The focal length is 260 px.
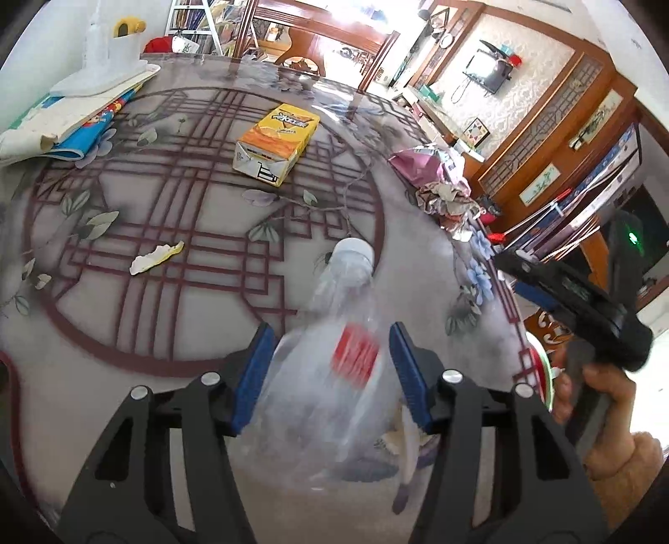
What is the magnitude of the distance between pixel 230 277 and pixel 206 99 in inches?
12.02

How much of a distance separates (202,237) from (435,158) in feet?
0.995

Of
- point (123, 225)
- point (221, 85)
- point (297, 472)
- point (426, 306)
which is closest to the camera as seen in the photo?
point (297, 472)

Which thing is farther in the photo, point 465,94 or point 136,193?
point 465,94

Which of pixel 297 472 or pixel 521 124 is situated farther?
pixel 521 124

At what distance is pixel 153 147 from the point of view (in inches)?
8.38

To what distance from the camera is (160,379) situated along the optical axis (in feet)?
0.399

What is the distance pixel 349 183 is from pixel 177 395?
28.2 centimetres

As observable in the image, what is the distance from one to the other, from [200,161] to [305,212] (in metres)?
0.127

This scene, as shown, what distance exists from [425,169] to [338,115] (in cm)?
19.8

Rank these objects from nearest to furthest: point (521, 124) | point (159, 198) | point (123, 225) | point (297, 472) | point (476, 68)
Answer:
point (297, 472)
point (123, 225)
point (159, 198)
point (521, 124)
point (476, 68)

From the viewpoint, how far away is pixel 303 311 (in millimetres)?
187

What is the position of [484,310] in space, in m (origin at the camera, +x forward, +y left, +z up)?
(0.278, -0.189, -0.060)

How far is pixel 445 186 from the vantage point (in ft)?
0.983

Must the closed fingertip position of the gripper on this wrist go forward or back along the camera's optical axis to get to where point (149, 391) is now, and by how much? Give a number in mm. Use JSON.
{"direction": "back", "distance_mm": 69}

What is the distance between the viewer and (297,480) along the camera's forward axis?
11.7 cm

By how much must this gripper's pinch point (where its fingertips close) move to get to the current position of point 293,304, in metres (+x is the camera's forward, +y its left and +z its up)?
(0.058, 0.029, 0.003)

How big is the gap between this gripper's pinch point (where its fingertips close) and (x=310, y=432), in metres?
0.073

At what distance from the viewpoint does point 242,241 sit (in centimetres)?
20.0

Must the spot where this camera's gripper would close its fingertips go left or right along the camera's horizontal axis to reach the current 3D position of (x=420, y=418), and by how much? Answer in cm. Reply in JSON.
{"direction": "right", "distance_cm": 2.8}

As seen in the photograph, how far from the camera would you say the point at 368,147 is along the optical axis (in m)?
0.377

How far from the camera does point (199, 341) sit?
0.146 meters

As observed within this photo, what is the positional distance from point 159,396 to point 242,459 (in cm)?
8.9

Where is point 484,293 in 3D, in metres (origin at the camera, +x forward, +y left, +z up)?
(0.295, -0.200, -0.041)

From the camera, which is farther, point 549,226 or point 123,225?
point 549,226

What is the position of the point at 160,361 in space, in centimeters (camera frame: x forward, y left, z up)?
(12.8, 10.9, -6.2)

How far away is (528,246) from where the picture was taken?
2215mm
